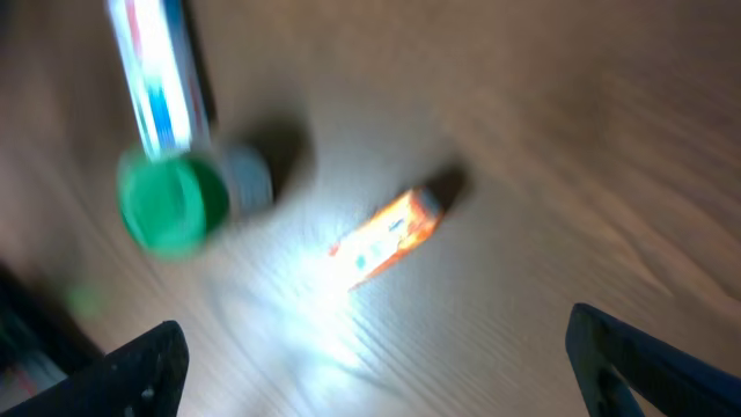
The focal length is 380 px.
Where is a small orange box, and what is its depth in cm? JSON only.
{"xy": [400, 227], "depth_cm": 22.3}
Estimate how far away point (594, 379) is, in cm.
8.4
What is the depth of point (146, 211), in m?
0.234
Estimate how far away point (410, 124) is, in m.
0.262
